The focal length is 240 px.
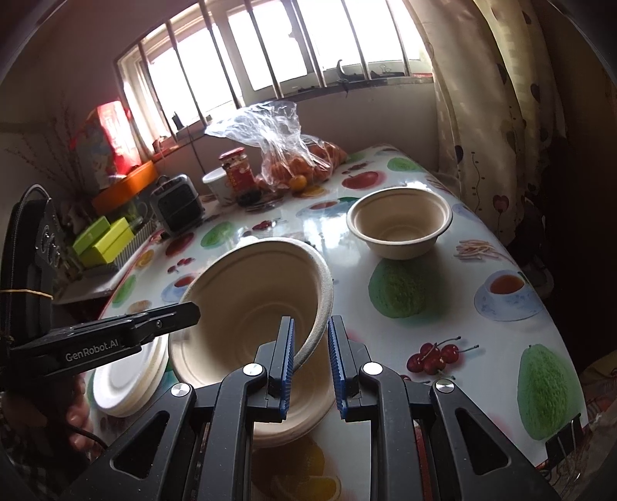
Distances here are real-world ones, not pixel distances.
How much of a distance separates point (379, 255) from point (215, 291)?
7.88 inches

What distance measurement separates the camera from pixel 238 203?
0.558 meters

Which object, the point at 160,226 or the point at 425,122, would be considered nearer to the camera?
the point at 425,122

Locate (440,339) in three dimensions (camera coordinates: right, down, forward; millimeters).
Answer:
(121, 70, 183)

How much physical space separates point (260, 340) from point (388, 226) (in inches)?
9.12

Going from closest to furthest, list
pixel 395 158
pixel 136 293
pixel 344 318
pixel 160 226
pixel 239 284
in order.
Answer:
pixel 239 284
pixel 344 318
pixel 136 293
pixel 395 158
pixel 160 226

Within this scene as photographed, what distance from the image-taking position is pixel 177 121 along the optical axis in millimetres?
663

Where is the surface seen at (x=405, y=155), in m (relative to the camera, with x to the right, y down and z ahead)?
(0.255, -0.279, 0.538)

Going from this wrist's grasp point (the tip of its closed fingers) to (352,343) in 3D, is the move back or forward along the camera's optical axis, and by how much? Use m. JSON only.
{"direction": "back", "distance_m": 0.036}

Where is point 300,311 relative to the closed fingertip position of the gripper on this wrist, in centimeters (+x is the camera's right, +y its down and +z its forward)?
(-0.6, 0.1, 4.7)

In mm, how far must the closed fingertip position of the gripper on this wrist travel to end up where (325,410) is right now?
59

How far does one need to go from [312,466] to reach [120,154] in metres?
0.970

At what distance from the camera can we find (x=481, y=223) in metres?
0.273

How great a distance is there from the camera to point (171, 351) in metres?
0.136

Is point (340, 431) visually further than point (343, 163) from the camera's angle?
No

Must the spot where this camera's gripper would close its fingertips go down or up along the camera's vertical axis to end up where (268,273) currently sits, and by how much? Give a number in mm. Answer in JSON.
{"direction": "up", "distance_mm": 28}

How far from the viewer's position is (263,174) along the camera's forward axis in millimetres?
553

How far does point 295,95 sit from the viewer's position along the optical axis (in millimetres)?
600

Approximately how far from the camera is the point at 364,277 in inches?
10.76

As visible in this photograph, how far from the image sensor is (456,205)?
31.3cm

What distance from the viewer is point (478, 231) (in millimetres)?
259

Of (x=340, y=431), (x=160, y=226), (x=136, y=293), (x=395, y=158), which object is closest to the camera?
(x=340, y=431)

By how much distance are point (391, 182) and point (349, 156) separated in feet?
0.829

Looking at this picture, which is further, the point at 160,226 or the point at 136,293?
the point at 160,226

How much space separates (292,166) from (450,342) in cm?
46.3

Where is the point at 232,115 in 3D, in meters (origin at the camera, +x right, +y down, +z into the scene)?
(-0.192, -0.373, 0.499)

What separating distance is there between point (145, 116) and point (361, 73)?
858 mm
